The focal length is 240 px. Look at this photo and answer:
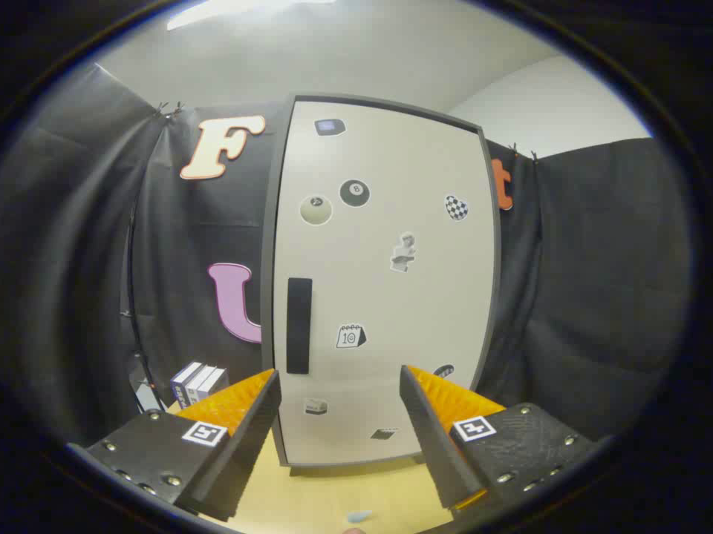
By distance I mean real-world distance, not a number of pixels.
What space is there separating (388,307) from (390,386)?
5.81 inches

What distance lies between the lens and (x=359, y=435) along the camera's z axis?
33.1 centimetres

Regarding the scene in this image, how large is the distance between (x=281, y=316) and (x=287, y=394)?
0.469ft

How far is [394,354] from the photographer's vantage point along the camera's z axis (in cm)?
33.0

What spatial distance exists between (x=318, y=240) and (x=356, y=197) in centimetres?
8.5

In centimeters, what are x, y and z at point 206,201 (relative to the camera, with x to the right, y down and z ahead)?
(-48.5, -25.3, 66.0)

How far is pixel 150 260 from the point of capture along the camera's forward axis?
1.976ft

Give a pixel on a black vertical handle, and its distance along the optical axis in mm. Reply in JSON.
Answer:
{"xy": [298, 326], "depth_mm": 296}

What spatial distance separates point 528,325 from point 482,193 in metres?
1.011

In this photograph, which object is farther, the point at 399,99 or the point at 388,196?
the point at 399,99

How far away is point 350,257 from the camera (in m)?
0.314

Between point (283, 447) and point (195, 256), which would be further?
point (195, 256)

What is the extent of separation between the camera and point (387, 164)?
1.078 ft

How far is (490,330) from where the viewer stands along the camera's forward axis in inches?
14.41

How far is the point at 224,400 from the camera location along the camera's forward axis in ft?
0.289

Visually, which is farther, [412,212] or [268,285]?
[412,212]

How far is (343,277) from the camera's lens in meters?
0.312

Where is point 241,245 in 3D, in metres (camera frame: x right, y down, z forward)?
(-0.351, -0.080, 0.688)

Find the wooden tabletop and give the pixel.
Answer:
(321, 497)
